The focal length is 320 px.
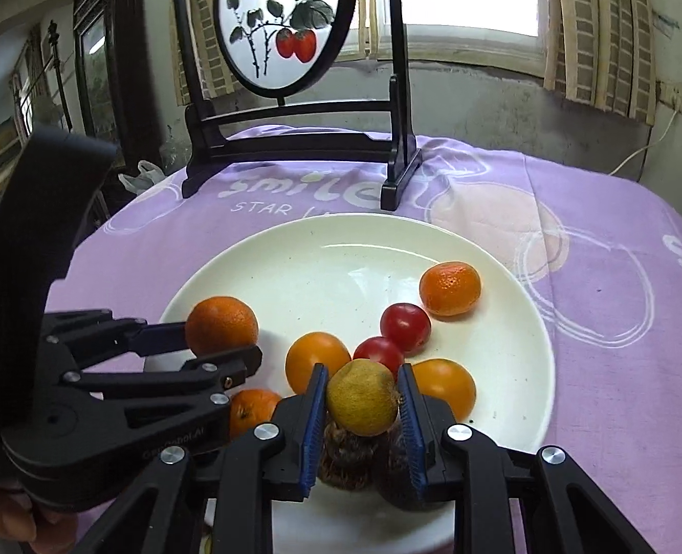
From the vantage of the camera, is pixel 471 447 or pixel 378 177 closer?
pixel 471 447

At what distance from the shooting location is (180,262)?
1.009ft

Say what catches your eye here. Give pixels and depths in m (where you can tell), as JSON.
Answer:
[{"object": "small yellow-green fruit", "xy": [362, 398], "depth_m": 0.096}, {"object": "purple tablecloth", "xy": [618, 303], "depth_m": 0.184}, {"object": "round painted screen", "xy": [285, 17]}, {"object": "orange", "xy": [221, 324], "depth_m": 0.167}]

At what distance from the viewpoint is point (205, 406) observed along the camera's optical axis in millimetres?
92

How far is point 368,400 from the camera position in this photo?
3.75 inches

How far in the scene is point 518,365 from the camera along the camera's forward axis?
0.162 m

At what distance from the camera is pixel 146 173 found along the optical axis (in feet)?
3.245

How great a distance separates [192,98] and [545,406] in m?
0.587

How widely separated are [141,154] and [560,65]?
1.673 m

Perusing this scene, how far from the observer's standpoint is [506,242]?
260mm

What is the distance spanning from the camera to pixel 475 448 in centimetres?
6.3

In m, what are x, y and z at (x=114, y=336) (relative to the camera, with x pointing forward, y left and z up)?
(0.134, 0.121, -0.030)

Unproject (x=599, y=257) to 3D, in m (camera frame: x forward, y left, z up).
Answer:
(0.226, -0.245, 0.023)

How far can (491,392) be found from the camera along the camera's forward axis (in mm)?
161

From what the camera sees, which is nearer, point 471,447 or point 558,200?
point 471,447

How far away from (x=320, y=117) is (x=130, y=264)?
89.8 centimetres

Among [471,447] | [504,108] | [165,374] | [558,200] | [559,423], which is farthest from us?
[504,108]

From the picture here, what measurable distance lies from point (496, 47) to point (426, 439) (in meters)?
1.003
